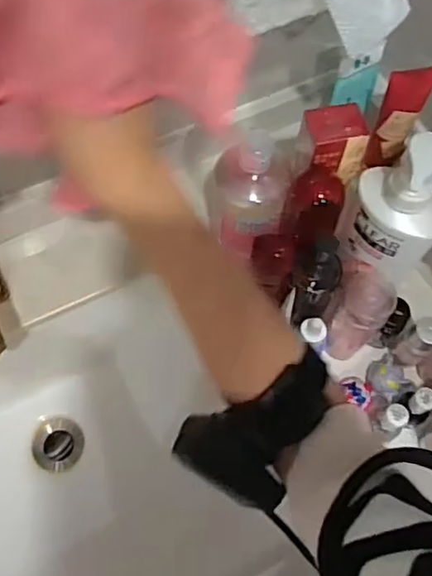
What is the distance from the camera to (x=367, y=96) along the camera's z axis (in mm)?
629

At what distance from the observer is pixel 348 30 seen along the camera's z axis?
43.1 centimetres

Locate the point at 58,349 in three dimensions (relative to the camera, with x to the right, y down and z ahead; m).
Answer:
(-0.188, 0.070, 0.726)

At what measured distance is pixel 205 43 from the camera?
32.0 cm

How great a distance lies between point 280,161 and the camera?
512 millimetres

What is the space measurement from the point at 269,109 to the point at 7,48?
44.1 centimetres

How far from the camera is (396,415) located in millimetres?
520

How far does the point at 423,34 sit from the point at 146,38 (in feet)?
1.280

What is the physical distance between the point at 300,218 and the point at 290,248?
27mm

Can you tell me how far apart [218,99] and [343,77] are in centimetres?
31.4

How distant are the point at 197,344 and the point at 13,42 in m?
0.195

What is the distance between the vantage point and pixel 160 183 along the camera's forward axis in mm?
334

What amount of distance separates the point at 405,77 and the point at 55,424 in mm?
536

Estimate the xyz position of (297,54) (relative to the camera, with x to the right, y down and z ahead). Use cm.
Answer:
(8.9, -25.5, 62.2)

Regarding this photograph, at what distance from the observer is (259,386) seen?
365 mm

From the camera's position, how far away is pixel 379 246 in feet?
1.637

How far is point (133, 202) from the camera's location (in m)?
0.337

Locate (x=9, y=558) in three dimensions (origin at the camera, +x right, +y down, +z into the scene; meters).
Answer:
(-0.216, 0.280, 0.653)
